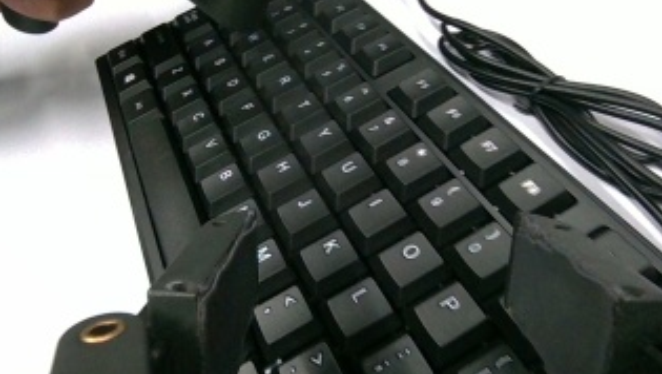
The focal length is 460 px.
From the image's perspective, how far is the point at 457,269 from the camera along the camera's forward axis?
125mm

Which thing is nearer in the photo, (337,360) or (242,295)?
(242,295)

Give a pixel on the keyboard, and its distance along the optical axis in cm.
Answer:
(265,80), 19.5 cm

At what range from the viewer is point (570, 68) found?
188 mm

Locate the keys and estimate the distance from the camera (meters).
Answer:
[366, 209], 0.140 meters

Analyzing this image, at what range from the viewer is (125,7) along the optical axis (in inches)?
11.94

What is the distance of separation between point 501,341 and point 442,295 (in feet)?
0.059

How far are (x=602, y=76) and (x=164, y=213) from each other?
0.576 feet

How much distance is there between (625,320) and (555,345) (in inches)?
0.64

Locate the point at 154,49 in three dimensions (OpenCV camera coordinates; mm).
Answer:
(-87, -68, 230)

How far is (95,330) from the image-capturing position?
61 mm

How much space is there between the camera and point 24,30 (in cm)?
22.9

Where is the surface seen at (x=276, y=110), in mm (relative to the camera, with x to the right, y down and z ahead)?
(-22, -30, 183)

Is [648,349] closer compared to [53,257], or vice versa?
[648,349]

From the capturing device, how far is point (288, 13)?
0.217 meters

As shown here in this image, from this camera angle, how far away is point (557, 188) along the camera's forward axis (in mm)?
128

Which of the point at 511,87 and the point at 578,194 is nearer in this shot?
the point at 578,194

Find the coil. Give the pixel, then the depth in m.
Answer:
(589, 114), 0.163 m

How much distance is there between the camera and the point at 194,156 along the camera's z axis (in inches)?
6.87

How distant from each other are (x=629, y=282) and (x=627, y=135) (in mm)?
109
